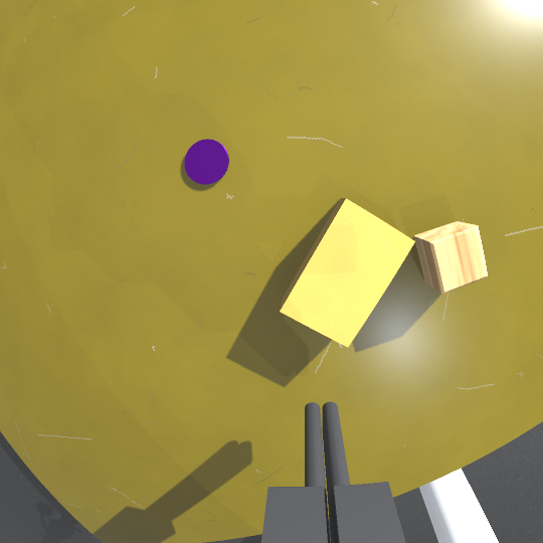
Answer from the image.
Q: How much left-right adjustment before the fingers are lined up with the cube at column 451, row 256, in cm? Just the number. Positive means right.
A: 5.6
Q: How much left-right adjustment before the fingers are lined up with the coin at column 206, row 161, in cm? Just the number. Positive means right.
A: -5.4
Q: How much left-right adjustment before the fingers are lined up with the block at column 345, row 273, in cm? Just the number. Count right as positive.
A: 1.0
